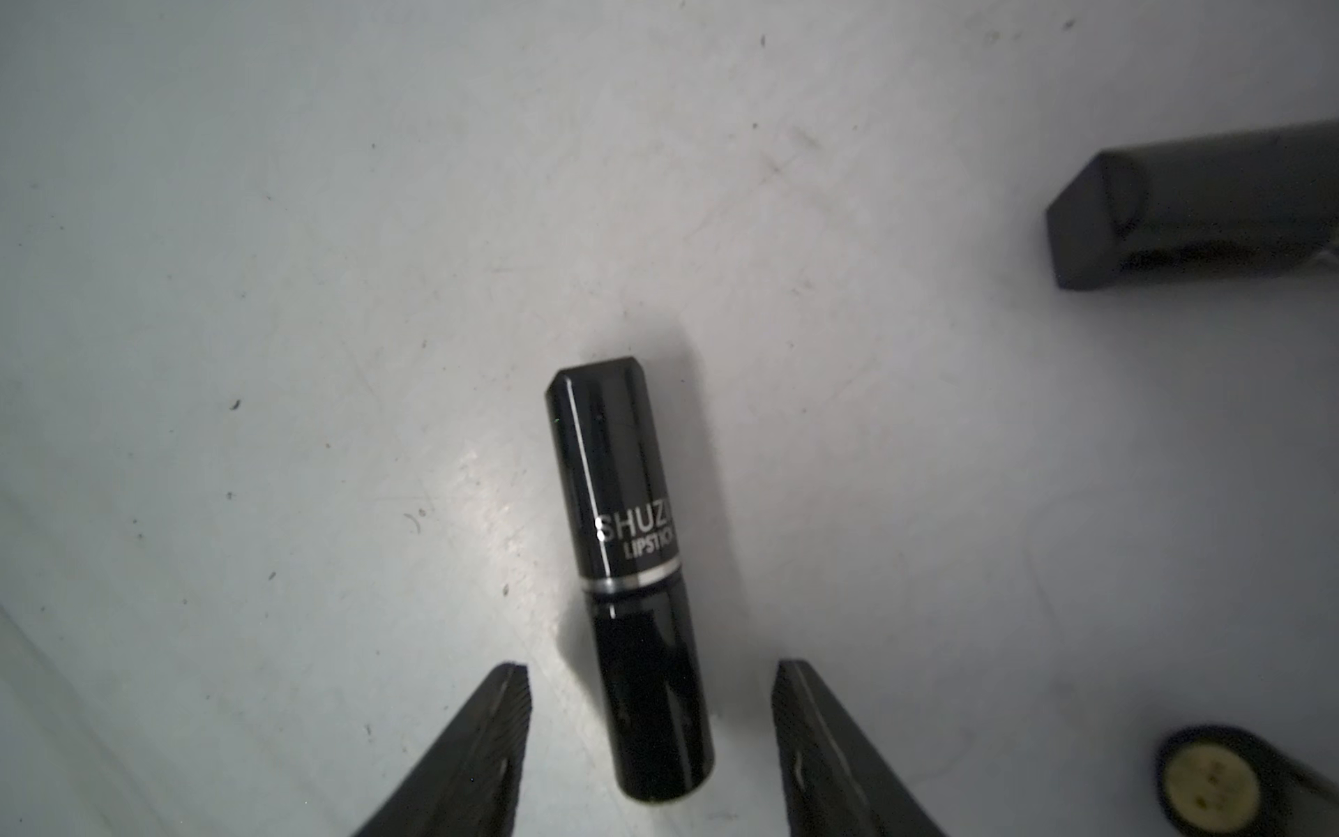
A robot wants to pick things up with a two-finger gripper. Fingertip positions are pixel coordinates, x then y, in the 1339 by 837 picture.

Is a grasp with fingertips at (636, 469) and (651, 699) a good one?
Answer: No

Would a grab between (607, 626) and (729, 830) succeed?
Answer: No

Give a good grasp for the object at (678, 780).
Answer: [[547, 576], [739, 549]]

